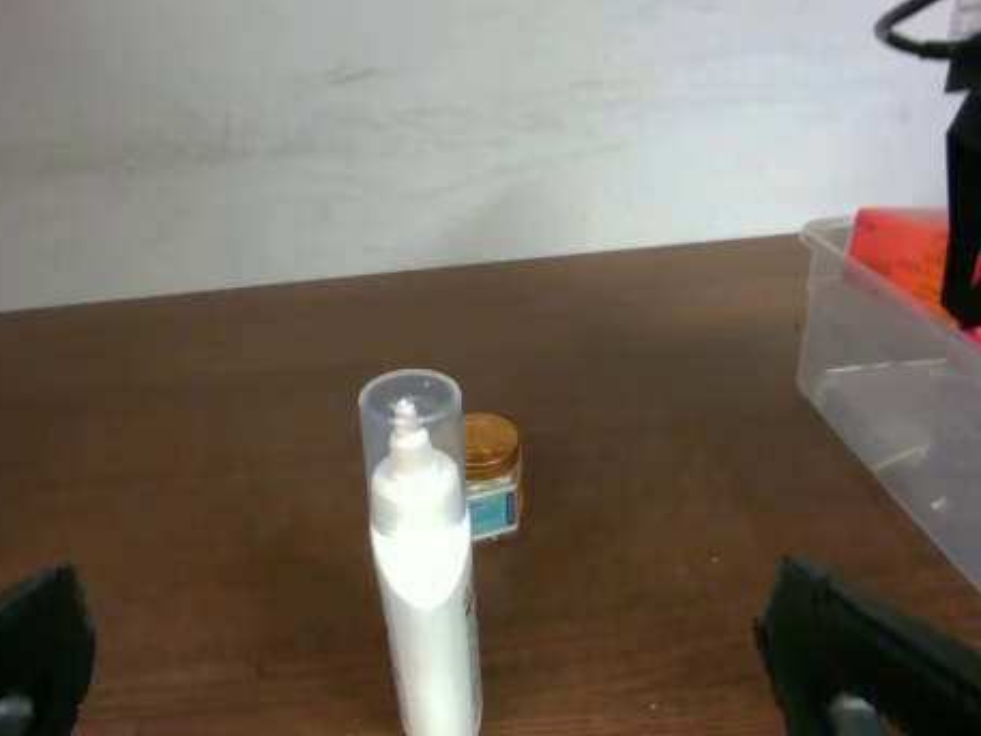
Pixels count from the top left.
Input: If the gripper wants to steer clear of the small jar, which way should it move laterally?
Output: left
Input: Using the white bottle as the baseline, is the small jar farther from the camera or closer to it?
Output: farther
